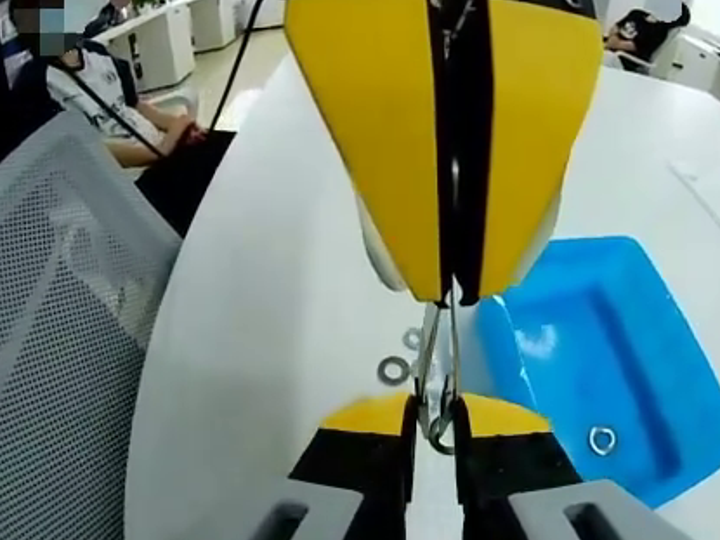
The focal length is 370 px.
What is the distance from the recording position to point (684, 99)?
0.544 meters

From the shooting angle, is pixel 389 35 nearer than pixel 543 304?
Yes

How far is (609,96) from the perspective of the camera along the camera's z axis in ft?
1.662

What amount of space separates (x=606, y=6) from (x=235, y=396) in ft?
15.891

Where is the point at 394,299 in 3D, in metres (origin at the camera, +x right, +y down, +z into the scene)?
(0.024, 0.020, 0.253)

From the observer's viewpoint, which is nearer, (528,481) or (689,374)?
(528,481)

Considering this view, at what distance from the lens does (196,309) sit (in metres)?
0.255

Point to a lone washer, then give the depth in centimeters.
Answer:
(602, 440), 16.5 centimeters

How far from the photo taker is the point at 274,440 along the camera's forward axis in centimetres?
19.2

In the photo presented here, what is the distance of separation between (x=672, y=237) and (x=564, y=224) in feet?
0.421

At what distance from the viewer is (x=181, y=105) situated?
0.966 metres

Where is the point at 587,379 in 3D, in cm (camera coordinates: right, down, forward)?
(13.8, 7.4, 19.3)

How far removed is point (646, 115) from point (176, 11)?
11.863 feet

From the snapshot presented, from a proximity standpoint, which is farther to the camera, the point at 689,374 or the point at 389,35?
the point at 689,374

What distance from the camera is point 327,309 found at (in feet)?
0.822

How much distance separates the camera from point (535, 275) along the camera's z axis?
0.722ft

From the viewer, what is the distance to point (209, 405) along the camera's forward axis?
207 mm

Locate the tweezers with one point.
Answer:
(434, 349)
